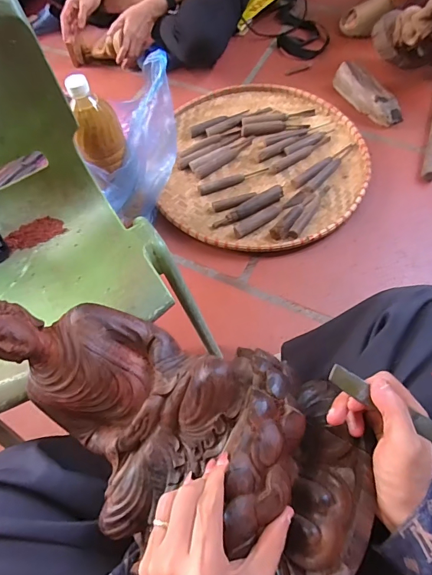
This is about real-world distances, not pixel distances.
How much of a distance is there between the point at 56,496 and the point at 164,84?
2.078ft

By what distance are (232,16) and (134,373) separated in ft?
3.456

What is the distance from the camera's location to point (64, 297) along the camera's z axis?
1.654 ft

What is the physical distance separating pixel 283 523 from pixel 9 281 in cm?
43.5

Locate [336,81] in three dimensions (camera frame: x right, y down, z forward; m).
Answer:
(0.297, -0.509, 0.976)

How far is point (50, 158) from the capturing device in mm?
541

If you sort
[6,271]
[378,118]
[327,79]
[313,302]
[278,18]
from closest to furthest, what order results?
[6,271] < [313,302] < [378,118] < [327,79] < [278,18]

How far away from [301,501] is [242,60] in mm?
1095

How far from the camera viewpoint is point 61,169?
1.813 ft

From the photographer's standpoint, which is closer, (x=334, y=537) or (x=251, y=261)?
(x=334, y=537)

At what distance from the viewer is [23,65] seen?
1.459 ft

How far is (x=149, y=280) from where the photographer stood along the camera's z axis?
49.5 centimetres

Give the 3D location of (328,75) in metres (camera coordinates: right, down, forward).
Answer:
(0.289, -0.548, 1.022)

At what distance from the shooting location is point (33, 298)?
19.87 inches

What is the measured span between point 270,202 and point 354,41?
1.946 feet

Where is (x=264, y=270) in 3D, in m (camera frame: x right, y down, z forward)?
(0.096, -0.034, 0.800)

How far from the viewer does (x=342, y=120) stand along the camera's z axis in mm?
925

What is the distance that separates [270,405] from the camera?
33.7 cm

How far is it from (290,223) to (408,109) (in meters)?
0.468

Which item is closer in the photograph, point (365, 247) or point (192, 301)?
point (192, 301)

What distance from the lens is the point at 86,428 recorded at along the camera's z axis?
422 millimetres

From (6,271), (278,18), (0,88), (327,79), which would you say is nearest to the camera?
(0,88)

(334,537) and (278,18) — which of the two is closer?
(334,537)
